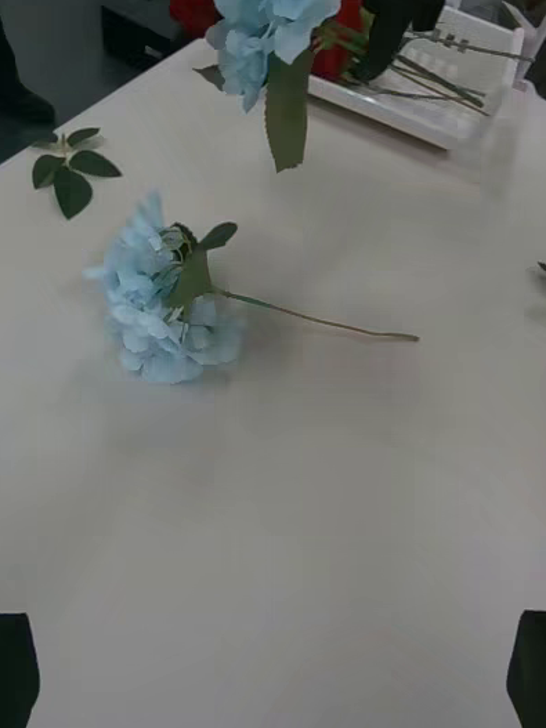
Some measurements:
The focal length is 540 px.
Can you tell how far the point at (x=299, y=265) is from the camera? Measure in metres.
0.586
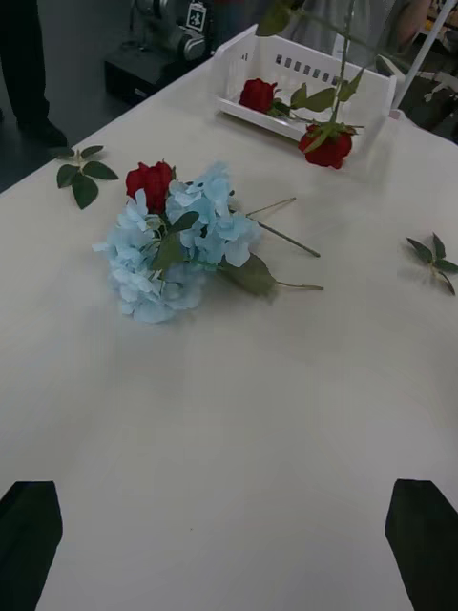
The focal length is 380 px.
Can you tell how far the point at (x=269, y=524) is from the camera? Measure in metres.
0.352
